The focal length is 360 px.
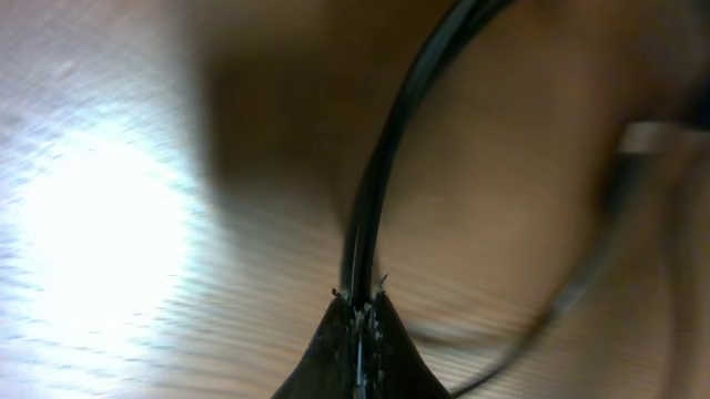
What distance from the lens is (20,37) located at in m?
0.075

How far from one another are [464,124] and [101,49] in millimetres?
97

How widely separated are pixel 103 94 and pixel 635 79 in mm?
162

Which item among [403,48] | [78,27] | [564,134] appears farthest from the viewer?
[564,134]

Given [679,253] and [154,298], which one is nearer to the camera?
[154,298]

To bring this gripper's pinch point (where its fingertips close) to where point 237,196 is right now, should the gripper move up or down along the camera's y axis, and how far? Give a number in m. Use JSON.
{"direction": "up", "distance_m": 0.035}

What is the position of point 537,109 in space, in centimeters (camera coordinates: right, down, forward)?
(6.1, -2.9, 11.8)

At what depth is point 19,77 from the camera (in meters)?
0.077

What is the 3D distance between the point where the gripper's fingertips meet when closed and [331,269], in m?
0.030

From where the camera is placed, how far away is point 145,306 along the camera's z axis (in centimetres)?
10.8

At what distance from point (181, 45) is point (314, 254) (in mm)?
69

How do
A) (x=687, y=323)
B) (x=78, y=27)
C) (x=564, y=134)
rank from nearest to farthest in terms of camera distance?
(x=78, y=27) < (x=564, y=134) < (x=687, y=323)

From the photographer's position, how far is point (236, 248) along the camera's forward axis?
109mm

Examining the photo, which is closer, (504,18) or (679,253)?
(504,18)

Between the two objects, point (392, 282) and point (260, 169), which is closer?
point (260, 169)

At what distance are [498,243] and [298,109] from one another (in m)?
0.092

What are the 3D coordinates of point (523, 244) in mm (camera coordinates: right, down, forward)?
(68, 19, 143)

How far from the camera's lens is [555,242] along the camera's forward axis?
14.8cm

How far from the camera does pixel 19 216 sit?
8.9cm

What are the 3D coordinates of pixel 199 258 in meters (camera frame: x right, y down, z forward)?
(-0.045, 0.018, 0.107)

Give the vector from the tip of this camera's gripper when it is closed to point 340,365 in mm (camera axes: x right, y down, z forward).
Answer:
(-2, -4, -30)

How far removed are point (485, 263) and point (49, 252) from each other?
0.462 feet

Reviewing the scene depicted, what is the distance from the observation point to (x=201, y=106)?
90mm

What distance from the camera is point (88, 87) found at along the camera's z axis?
0.081 m

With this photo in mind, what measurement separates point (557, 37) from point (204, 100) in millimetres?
104

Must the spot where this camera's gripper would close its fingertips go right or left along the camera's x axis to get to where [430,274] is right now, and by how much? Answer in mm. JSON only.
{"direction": "right", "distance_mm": 30}

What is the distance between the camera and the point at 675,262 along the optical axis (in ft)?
0.589
